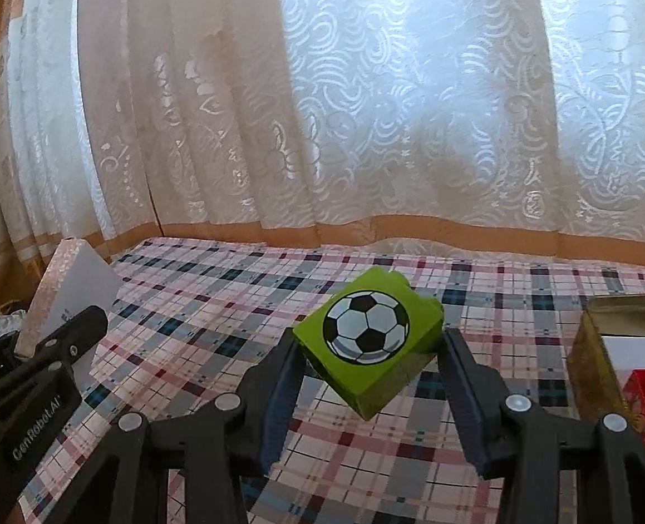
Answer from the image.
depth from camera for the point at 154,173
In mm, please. That's 493mm.
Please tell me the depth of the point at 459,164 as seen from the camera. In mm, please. The camera is 321mm from the point at 459,164.
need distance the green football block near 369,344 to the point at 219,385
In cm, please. 18.3cm or so.
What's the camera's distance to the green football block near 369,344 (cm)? Somewhere near 9.9cm.
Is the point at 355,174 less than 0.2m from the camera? no
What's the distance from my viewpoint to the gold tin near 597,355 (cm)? It's 14.1cm away.
